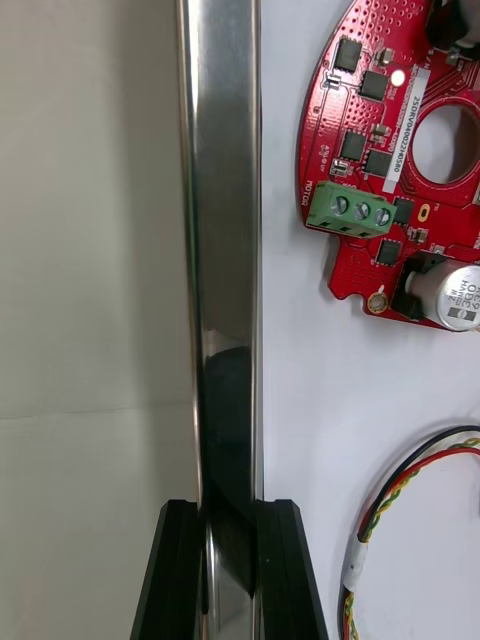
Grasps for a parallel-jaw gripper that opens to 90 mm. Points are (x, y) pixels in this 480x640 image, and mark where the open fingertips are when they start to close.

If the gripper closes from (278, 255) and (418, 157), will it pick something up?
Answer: No

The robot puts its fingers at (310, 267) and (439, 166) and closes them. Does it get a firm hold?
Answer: No

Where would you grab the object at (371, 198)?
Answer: [[280, 213], [406, 202]]

